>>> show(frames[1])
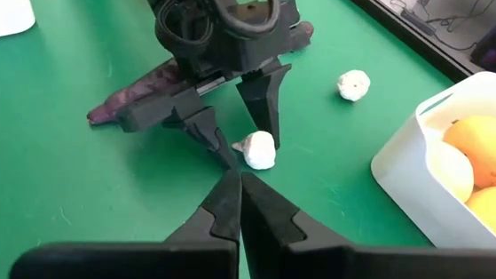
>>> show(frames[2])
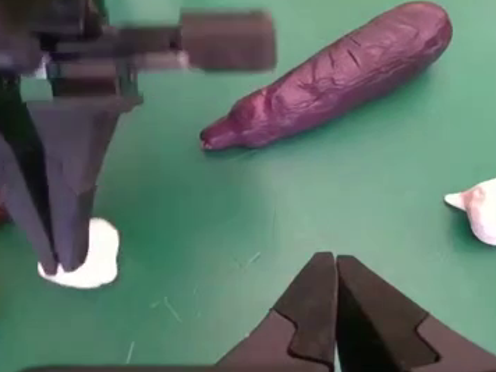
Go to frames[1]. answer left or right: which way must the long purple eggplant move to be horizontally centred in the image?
right

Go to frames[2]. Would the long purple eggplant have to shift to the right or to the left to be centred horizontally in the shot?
left

